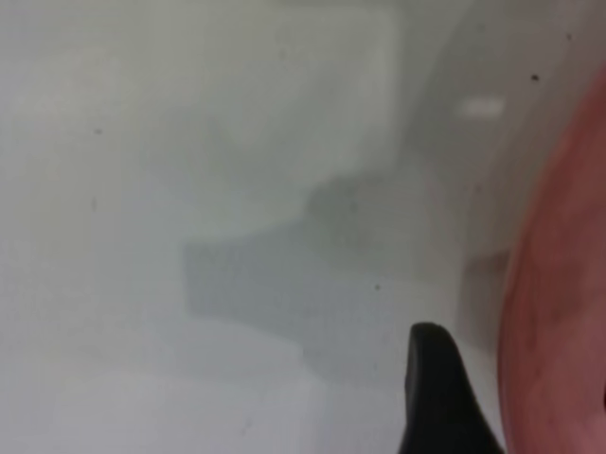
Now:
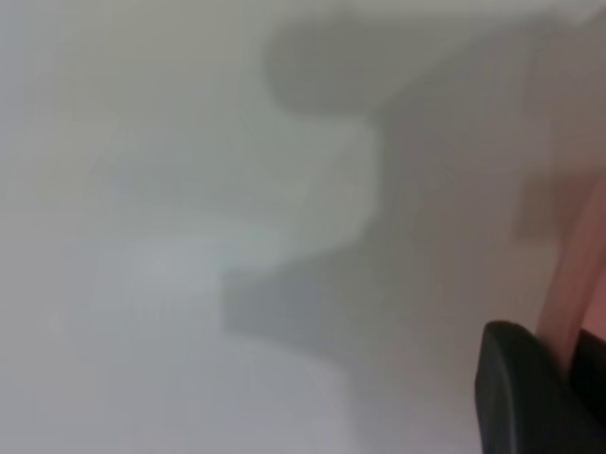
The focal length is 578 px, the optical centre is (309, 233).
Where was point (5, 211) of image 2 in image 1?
out of view
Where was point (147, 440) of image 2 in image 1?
[104, 189]
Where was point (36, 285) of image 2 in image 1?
out of view
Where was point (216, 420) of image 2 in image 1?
[214, 192]
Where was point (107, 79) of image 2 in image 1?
out of view
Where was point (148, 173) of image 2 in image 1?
out of view
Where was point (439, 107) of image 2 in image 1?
out of view
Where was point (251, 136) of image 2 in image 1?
out of view
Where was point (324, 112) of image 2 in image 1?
out of view
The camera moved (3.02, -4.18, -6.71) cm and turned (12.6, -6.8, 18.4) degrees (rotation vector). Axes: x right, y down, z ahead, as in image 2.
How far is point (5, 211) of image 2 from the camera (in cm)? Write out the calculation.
Match in image 1: out of view, so can't triangulate
Depth by eye ≈ 20.7 cm
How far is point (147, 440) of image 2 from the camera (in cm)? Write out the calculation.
Match in image 1: (104, 189)
Lens distortion: small
With the camera's turn undone = (104, 189) rotated by (-12.6, 6.8, -18.4) degrees = (191, 370)
Shift in y = 370 - 440 = -70 px
Pixels from centre = 370 - 233 = 137 px
Depth = (focal length * move down - pixels from centre * move ahead) / shift = (578 * (-4.18) - 137 * (-6.71)) / (-70) = (-2416.04 - (-919.27)) / (-70) = -1496.77 / (-70) = 21.4 cm
